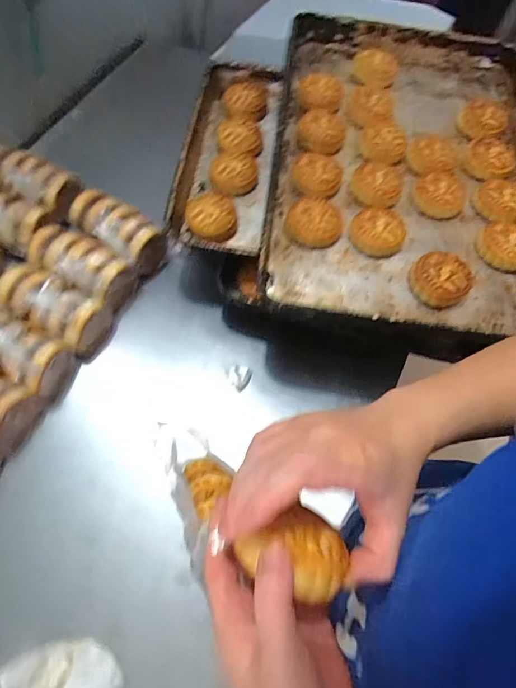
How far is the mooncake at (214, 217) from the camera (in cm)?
63.2
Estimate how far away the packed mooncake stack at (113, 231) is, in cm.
69.1
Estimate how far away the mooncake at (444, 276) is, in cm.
56.5
